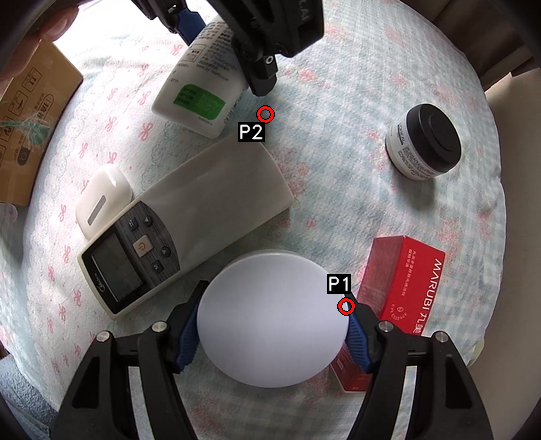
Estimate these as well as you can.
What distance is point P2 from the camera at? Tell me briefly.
Looks like 5.5 inches.
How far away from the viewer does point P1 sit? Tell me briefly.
It's about 3.1 inches away.
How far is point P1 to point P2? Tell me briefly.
Approximately 5.2 inches.
